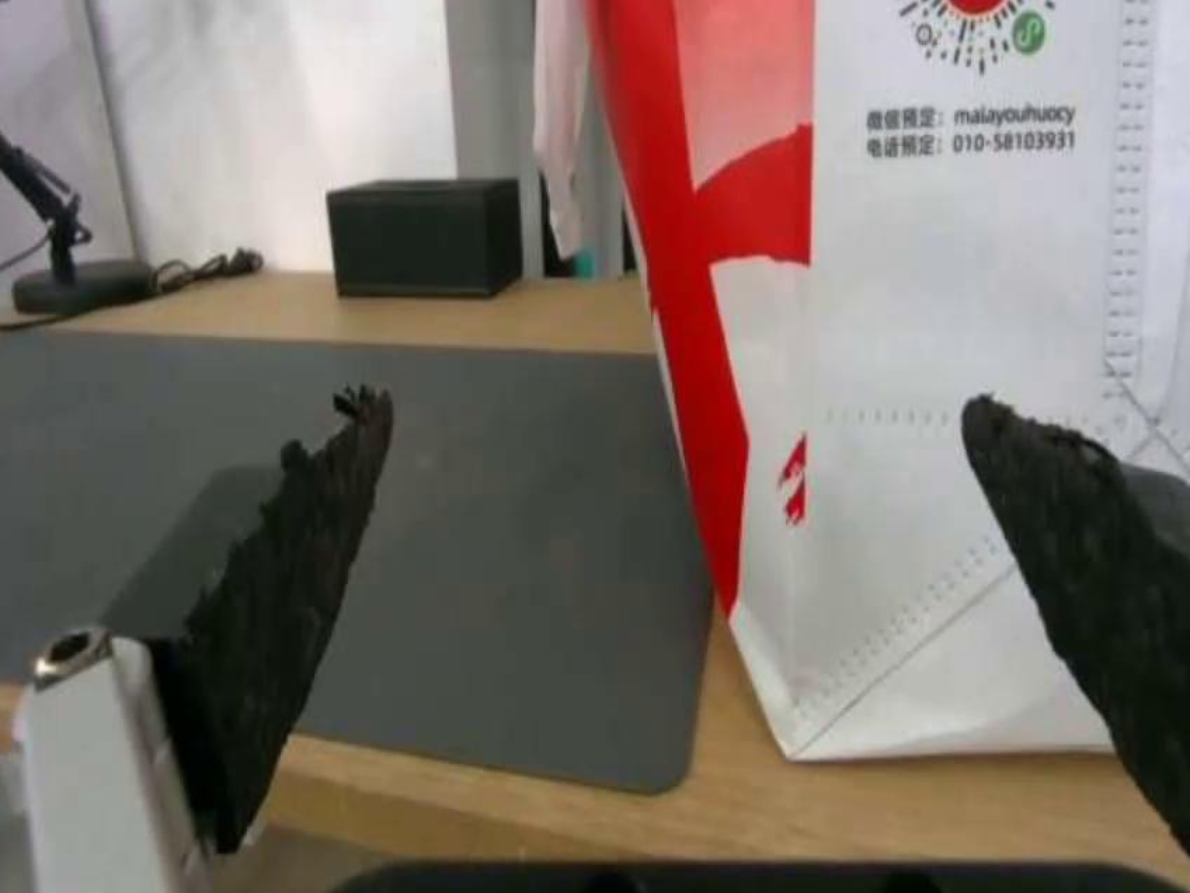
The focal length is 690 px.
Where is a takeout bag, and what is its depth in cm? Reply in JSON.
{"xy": [947, 157], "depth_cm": 21.3}
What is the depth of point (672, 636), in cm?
32.5
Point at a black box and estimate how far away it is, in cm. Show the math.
Position in the image: (409, 237)
Opposite edges: (331, 237), (519, 237)
Span in the image = 519 - 331 = 188 px
Physical span ≈ 22.3 cm
Depth = focal length · physical span / span in the image = 690 · 22.3 / 188 = 81.8 cm
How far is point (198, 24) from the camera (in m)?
0.93
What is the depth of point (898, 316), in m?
0.22
